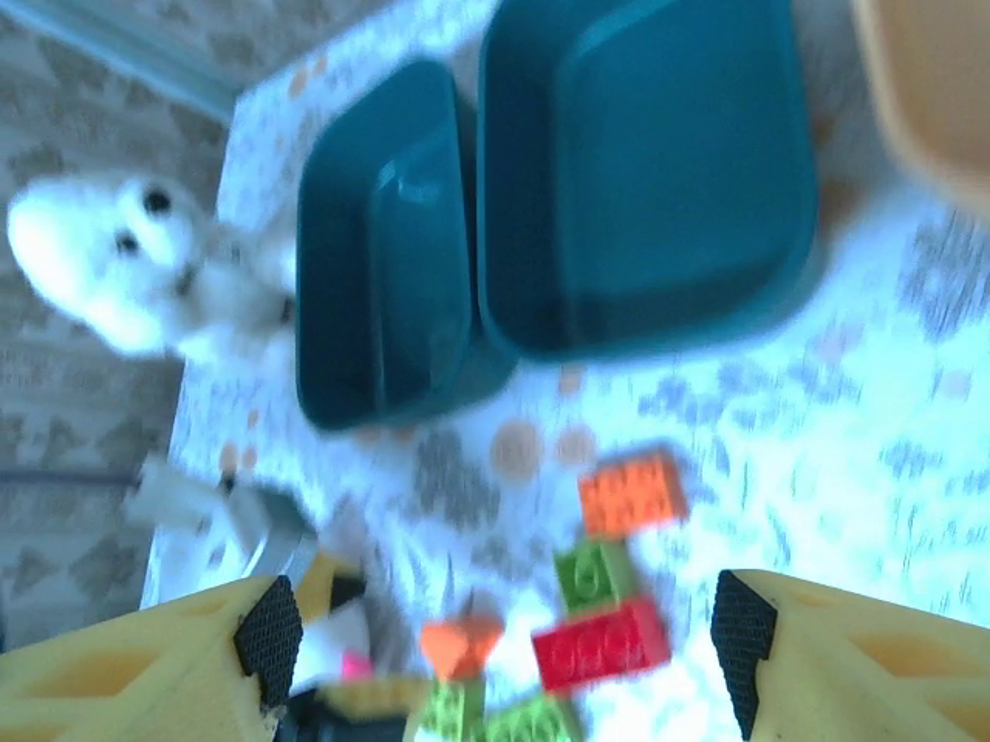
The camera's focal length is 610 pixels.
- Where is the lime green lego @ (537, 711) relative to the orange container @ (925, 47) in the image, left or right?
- left
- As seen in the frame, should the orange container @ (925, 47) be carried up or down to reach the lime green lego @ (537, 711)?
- down
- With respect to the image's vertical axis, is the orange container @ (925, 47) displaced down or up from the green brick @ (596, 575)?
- up
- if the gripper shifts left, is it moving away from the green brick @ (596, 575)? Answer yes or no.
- yes
